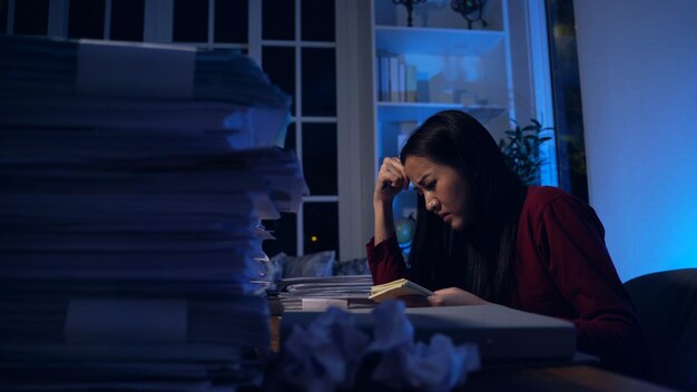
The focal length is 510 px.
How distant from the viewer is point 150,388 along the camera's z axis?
0.33 m

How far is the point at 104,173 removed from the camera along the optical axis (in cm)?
36

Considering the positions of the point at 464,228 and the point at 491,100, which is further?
the point at 491,100

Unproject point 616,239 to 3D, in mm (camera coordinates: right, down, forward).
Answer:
(1502, 247, 2850)

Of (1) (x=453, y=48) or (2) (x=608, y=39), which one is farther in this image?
(1) (x=453, y=48)

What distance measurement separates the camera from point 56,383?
34 cm

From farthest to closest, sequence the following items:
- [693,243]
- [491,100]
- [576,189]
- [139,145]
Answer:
[491,100] → [576,189] → [693,243] → [139,145]

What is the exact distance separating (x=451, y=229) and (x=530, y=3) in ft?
8.61

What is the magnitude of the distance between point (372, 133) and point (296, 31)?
1098mm

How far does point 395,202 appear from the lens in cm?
364

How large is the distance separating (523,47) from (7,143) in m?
3.50

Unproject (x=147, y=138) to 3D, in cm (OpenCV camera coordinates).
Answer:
(-14, -4, 37)

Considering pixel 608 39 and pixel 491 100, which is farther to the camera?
pixel 491 100

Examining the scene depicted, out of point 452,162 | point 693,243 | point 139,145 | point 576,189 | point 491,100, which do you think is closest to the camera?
point 139,145

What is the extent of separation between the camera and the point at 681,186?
96.3 inches

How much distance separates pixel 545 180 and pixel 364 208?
1.24 meters

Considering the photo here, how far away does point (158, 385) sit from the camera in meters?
0.34

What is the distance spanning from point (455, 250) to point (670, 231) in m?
1.76

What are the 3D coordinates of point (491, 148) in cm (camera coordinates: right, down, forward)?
(34, -11, 122)

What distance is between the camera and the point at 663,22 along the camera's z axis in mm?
2500

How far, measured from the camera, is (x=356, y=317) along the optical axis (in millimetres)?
430

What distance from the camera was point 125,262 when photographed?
352mm

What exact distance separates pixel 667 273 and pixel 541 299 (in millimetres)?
276
